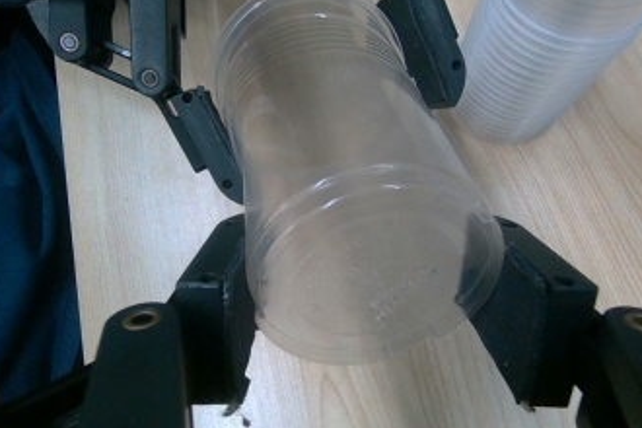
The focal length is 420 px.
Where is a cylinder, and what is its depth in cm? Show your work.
Location: (376, 242)
Endpoints: (244, 189), (455, 154)
Span in pixels = √((455 − 244)² + (189 − 154)²) = 214 px
True span ≈ 4.4 cm
Distance from the camera = focal length × true span ÷ span in pixels = 420 × 4.4 ÷ 214 = 8.6 cm
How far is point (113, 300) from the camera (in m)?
0.241
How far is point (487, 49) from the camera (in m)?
0.206
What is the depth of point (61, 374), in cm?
28.0
